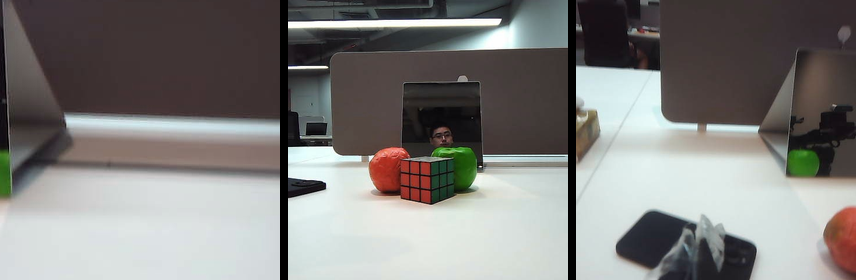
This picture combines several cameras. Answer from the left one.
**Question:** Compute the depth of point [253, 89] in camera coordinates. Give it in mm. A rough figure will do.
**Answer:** 606 mm.

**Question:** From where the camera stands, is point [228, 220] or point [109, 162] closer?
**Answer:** Point [228, 220].

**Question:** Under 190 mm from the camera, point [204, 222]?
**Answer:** No.

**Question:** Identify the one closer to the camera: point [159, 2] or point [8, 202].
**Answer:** Point [8, 202].

